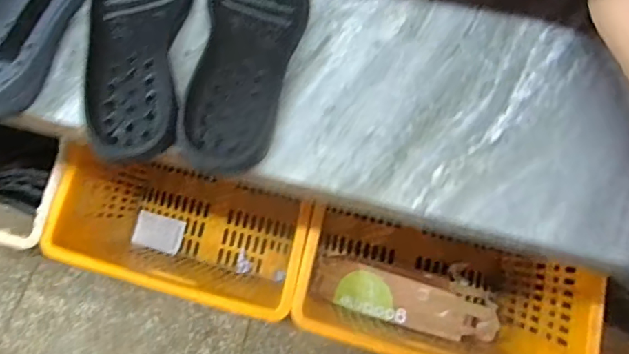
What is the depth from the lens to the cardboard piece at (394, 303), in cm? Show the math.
Opposite edges: (313, 282), (499, 319)
Physical span parallel to the image plane ≈ 41.3 cm
Span in the image = √((499 - 313)² + (319 - 282)²) = 190 px
Focal length ≈ 490 px
Distance from the camera = focal length × physical span / span in the image = 490 × 41.3 / 190 = 106.5 cm
